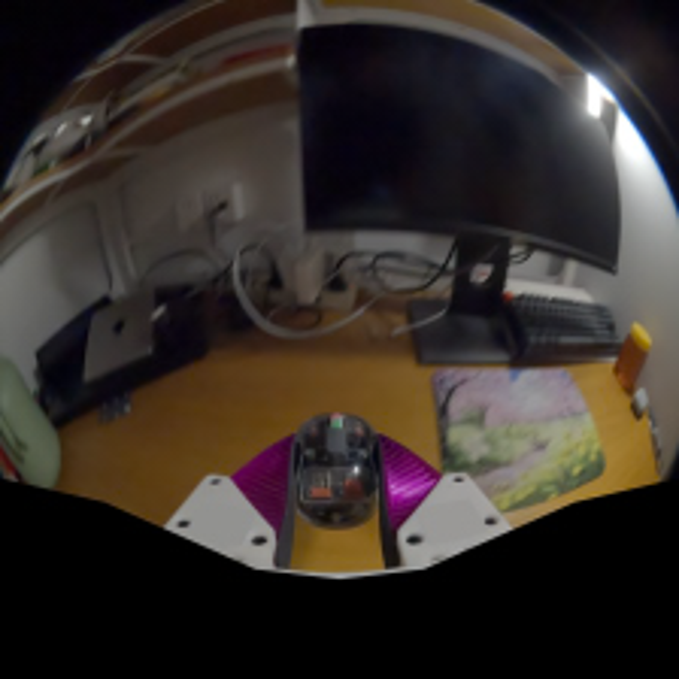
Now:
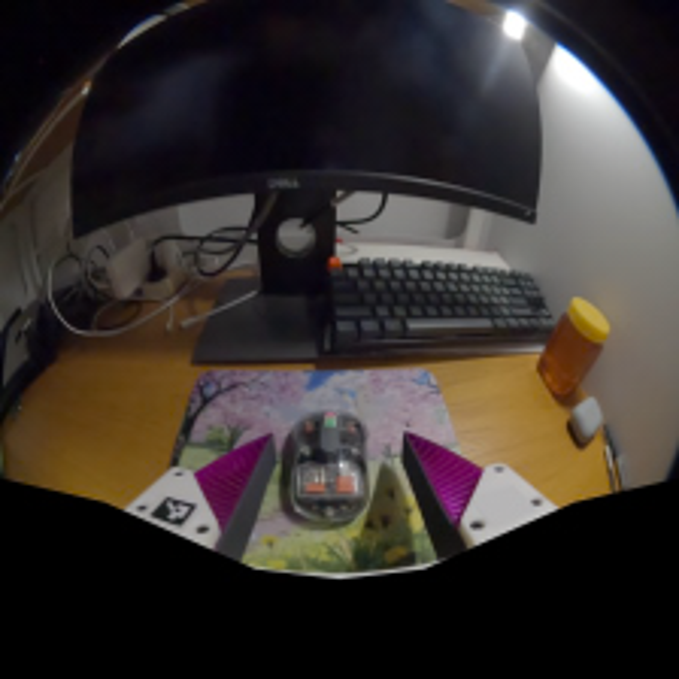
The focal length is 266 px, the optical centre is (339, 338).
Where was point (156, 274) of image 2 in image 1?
[337, 285]
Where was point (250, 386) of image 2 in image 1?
[475, 380]
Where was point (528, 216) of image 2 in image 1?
[613, 271]
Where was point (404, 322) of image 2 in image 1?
[557, 338]
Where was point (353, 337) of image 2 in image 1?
[535, 347]
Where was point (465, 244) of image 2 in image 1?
[564, 281]
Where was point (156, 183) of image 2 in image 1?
[429, 214]
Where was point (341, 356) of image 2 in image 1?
[523, 360]
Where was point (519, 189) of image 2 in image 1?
[611, 254]
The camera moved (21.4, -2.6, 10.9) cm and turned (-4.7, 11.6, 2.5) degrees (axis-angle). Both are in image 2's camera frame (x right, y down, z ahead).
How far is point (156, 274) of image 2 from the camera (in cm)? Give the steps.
In image 1: (337, 285)
Lens distortion: too large to triangulate
Depth by eye ≈ 37.7 cm
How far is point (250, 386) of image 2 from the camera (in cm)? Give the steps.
In image 1: (475, 380)
Lens distortion: too large to triangulate
Depth by eye ≈ 26.2 cm
